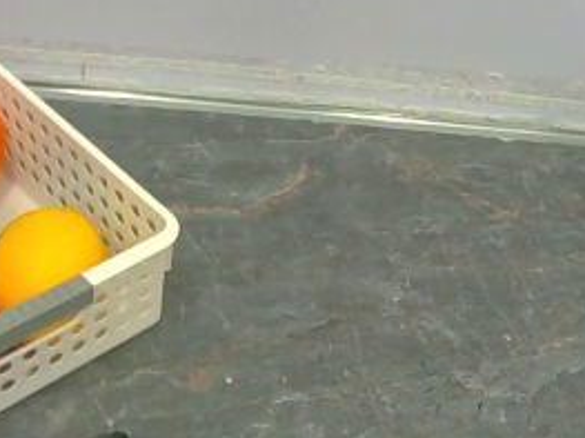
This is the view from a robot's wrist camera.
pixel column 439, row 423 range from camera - 511 mm.
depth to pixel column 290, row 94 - 736 mm.
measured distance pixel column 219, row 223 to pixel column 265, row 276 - 59 mm.
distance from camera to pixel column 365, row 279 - 595 mm.
